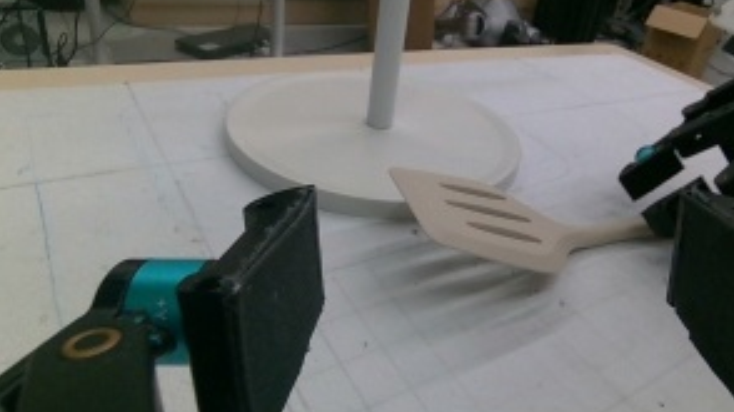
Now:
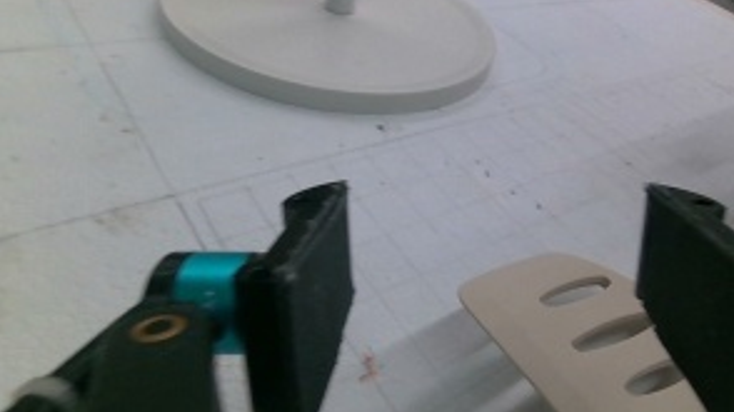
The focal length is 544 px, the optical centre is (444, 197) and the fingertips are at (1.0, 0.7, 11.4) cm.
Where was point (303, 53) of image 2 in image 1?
[347, 166]
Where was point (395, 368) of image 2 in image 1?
out of view
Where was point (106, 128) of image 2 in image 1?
[178, 239]
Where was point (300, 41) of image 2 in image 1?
[344, 155]
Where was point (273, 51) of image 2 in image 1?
[321, 165]
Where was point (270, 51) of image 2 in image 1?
[318, 165]
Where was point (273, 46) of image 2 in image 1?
[321, 161]
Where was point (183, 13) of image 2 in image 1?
[245, 135]
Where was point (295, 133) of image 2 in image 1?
[339, 239]
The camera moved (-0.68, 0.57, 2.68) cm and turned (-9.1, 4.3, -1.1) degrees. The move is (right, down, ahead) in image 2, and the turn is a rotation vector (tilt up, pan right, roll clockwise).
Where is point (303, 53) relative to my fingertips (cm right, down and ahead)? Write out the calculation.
In image 1: (347, 166)
Lens distortion: small
Corrected for the turn = (347, 166) rotated by (9.1, -4.3, 1.1) degrees = (303, 74)
Shift in y = 74 - 53 = 21 px
Pixels from centre = 74 - 197 = -123 px
Depth = (focal length × move down - pixels from centre × move ahead) / shift = (544 × 0.57 - (-123) × 2.68) / 21 = (310.08 - (-329.64)) / 21 = 639.72 / 21 = 30.5 cm
Right of the camera = (x - centre x) × depth / focal length = (303 - 444) × 30.5 / 544 = -7.9 cm
Down from the camera = (y - centre y) × depth / focal length = (53 - 197) × 30.5 / 544 = -8.1 cm
Offset = (right, down, depth) - fingertips = (-7.9, -8.1, 30.5) - (1.0, 0.7, 11.4) = (-8.9, -8.8, 19.1) cm
Between the fingers? no
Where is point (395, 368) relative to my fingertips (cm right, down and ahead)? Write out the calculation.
In image 1: out of view, so can't triangulate
Estimated depth ≈ 17.8 cm
Right of the camera = (x - centre x) × depth / focal length = (395 - 444) × 17.8 / 544 = -1.6 cm
Down from the camera = (y - centre y) × depth / focal length = (368 - 197) × 17.8 / 544 = 5.6 cm
Offset = (right, down, depth) - fingertips = (-1.6, 5.6, 17.8) - (1.0, 0.7, 11.4) = (-2.6, 4.9, 6.4) cm
Between the fingers? no
